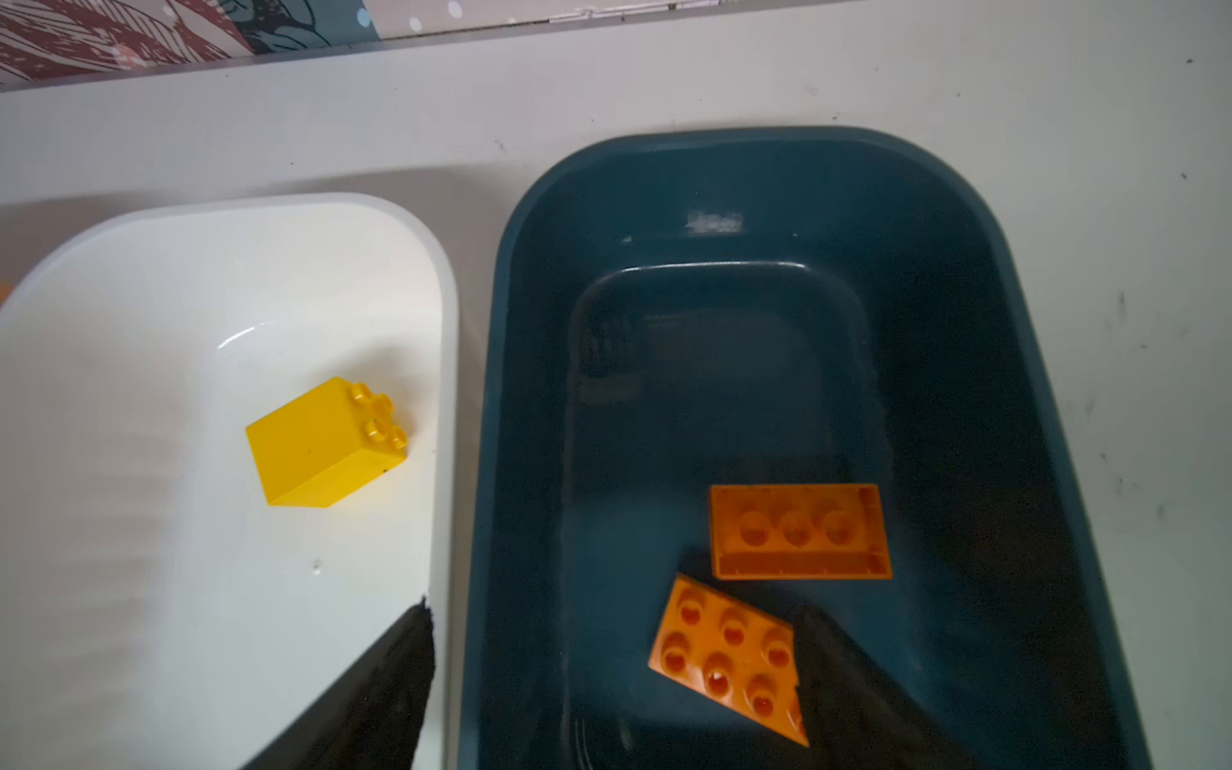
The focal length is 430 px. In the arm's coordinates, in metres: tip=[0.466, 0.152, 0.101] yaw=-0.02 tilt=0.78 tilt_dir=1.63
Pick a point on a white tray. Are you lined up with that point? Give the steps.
White tray: pixel (133, 266)
Going straight down, the gripper lands at: (630, 585)
Gap right in the picture ≈ -0.196 m
Gap up in the picture ≈ 0.112 m
Picture right, in the arm's axes = (cos(yaw), sin(yaw)) = (cos(-0.02), sin(-0.02)) = (1.000, -0.020)
Picture up, in the arm's axes = (-sin(yaw), cos(yaw)) = (0.020, 1.000)
Move = gap right × picture right + gap up × picture up = -0.196 × (1.000, -0.020) + 0.112 × (0.020, 1.000) = (-0.194, 0.116) m
Goal = tip + move = (0.466, 0.152) + (-0.194, 0.116) = (0.272, 0.268) m
Distance to move = √((-0.194)² + 0.116²) = 0.226 m
Lined up (within 0.02 m)? 0.226 ≥ 0.02, so no
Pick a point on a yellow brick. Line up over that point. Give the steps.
Yellow brick: pixel (320, 444)
Going straight down, the gripper lands at: (630, 585)
Gap right in the picture ≈ -0.115 m
Gap up in the picture ≈ 0.048 m
Picture right, in the arm's axes = (cos(yaw), sin(yaw)) = (cos(-0.02), sin(-0.02)) = (1.000, -0.020)
Picture up, in the arm's axes = (-sin(yaw), cos(yaw)) = (0.020, 1.000)
Move = gap right × picture right + gap up × picture up = -0.115 × (1.000, -0.020) + 0.048 × (0.020, 1.000) = (-0.114, 0.050) m
Goal = tip + move = (0.466, 0.152) + (-0.114, 0.050) = (0.352, 0.202) m
Distance to move = √((-0.114)² + 0.050²) = 0.124 m
Lined up to begin with (within 0.02 m)? 0.124 ≥ 0.02, so no
